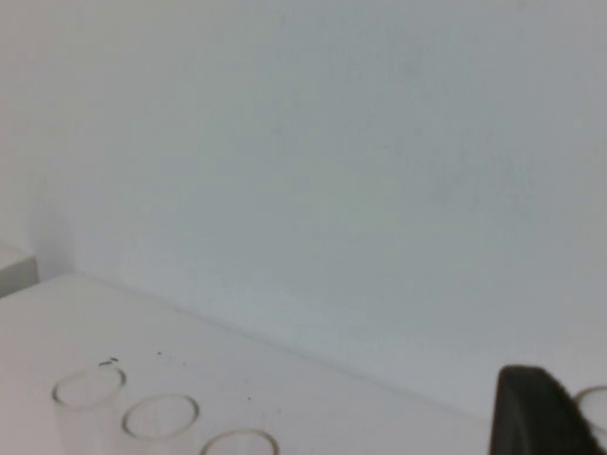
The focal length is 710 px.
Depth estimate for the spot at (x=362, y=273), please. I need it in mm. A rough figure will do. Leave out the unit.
439

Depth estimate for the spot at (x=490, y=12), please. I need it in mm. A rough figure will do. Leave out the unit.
347

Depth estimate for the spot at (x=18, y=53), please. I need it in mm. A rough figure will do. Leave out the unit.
549

